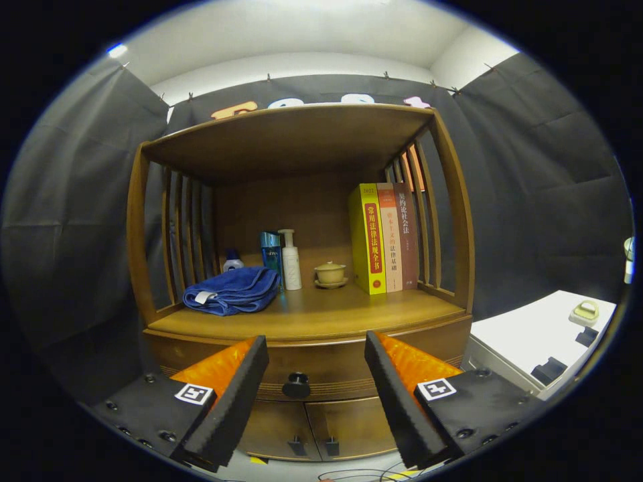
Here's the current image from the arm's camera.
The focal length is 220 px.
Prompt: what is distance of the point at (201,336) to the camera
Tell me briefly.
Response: Estimated at 293mm.

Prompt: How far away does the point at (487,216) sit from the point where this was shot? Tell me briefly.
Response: Maybe 1066mm.

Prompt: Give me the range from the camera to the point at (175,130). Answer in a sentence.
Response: The camera is 1218mm from the point at (175,130).

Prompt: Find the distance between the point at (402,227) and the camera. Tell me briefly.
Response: 505mm.

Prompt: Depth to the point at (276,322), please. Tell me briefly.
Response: Depth: 356mm.

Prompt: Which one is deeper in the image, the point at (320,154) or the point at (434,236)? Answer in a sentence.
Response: The more distant is the point at (320,154).

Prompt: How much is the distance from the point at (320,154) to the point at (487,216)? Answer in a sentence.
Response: I'd say 1157mm.

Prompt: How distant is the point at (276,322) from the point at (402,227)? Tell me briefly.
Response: About 371mm.

